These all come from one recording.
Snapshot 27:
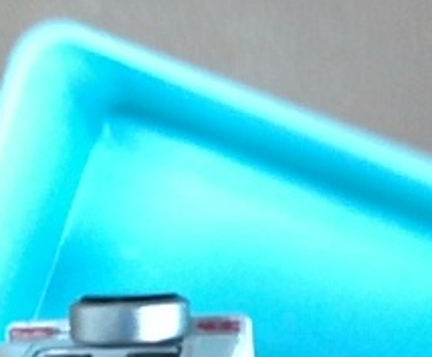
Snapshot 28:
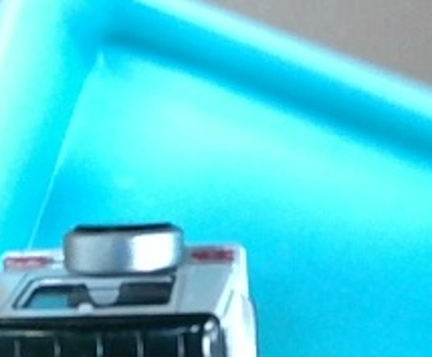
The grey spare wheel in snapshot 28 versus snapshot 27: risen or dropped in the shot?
risen
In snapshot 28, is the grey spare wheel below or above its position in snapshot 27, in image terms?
above
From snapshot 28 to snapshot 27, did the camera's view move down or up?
up
